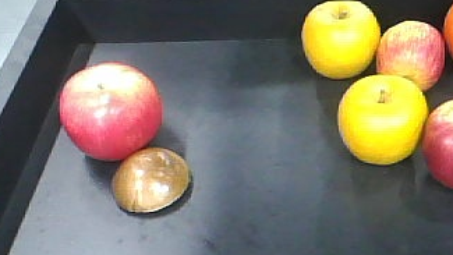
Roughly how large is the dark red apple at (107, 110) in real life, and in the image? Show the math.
Physical size: about 9.1 cm
Edges: (68, 135), (154, 82)
Size in pixels = sqrt((154 - 68)^2 + (135 - 82)^2) = 101 px
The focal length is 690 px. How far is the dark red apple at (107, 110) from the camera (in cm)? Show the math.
Distance from the camera = focal length * physical size / size in pixels = 690 * 9.1 / 101 = 62.2 cm
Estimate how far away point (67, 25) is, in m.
0.778
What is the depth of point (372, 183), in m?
0.627
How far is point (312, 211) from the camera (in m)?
0.610
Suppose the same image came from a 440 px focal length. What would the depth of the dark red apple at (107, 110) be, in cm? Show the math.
Distance from the camera = focal length * physical size / size in pixels = 440 * 9.1 / 101 = 39.6 cm
